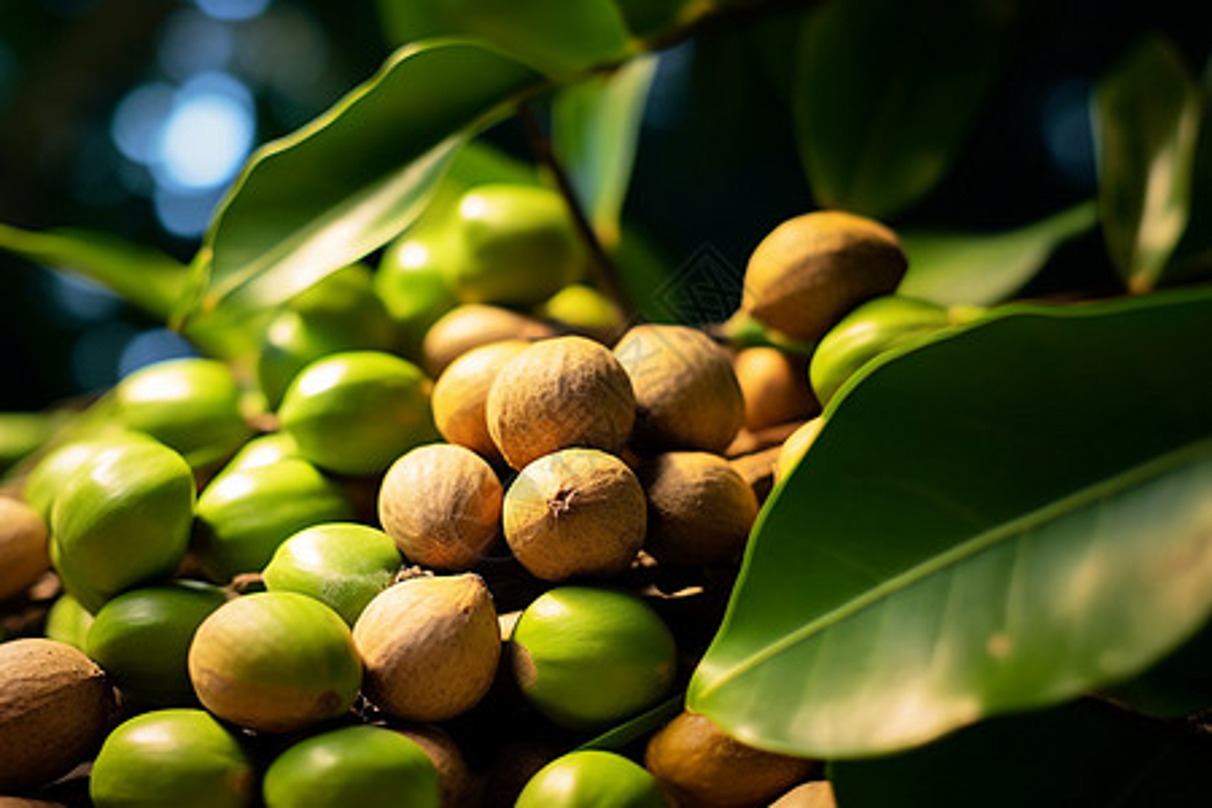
[INFO] width across the smooth round nut at [276, 663]: 2.4 cm
[INFO] the green leaf at [351, 176] ↔ the smooth round nut at [276, 663] distance: 10.5 cm
[INFO] the green leaf at [351, 176] breadth: 2.4 cm
[INFO] camera depth of the leaf stem at [577, 214]: 34.6 cm
